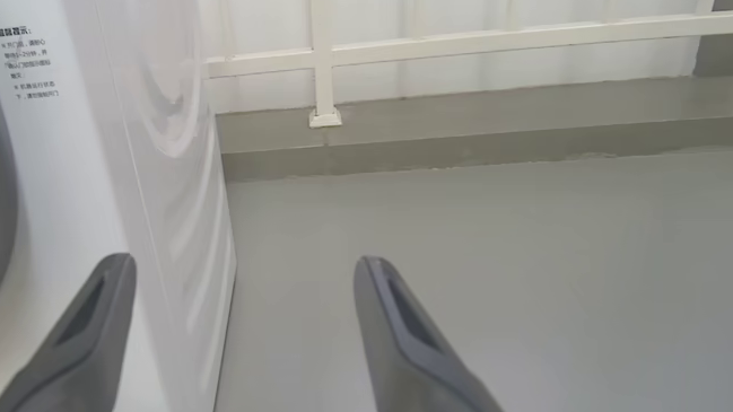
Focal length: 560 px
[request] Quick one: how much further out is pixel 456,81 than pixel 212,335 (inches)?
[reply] 30.2 in
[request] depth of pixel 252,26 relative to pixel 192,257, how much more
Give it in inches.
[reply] 26.5 in
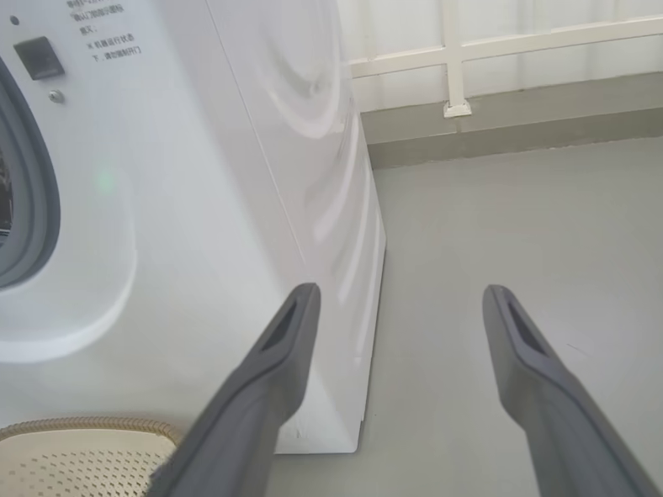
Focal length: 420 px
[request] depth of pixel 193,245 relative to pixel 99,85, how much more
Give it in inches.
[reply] 2.4 in
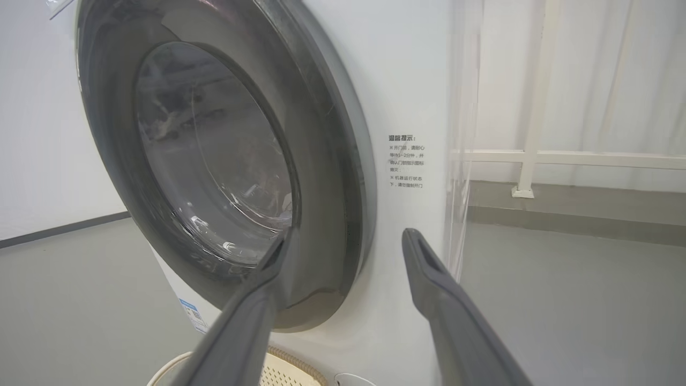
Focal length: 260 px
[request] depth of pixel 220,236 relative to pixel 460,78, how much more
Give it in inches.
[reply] 9.4 in
